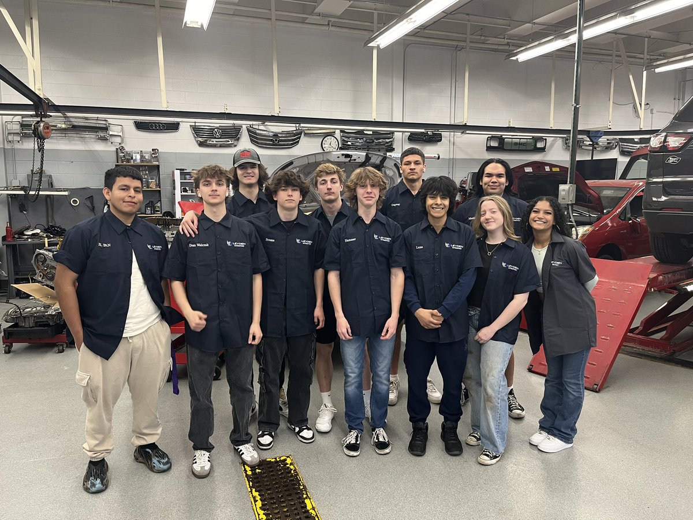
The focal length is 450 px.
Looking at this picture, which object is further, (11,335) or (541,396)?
(11,335)

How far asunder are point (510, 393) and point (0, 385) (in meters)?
3.99

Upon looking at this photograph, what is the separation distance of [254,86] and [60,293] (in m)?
7.52

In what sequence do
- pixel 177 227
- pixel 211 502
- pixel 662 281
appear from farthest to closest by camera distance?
pixel 177 227, pixel 662 281, pixel 211 502

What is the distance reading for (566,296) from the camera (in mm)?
2512

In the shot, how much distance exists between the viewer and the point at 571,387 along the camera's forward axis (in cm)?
255

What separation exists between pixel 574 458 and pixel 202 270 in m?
2.34

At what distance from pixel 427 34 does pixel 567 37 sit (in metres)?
3.36

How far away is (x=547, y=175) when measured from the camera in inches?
277

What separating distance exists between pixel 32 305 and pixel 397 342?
3817 millimetres

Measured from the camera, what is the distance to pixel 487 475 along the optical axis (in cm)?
243

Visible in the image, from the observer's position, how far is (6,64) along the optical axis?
7.49 metres

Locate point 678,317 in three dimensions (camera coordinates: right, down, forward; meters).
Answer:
(3.17, 0.55, 4.32)

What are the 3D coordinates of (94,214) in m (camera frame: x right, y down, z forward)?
(-4.37, -0.80, 7.86)

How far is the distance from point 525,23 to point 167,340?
929 cm

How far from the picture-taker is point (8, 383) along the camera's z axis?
3.71 m

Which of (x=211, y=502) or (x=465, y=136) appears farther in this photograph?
(x=465, y=136)

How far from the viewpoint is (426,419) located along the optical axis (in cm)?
279

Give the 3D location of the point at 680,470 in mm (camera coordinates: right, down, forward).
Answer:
(1841, 1160, 2492)

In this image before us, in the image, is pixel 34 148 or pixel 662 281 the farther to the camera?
pixel 34 148

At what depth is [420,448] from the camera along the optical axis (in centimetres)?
260

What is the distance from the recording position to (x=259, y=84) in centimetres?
877

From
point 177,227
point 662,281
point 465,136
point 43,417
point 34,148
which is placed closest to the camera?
point 43,417
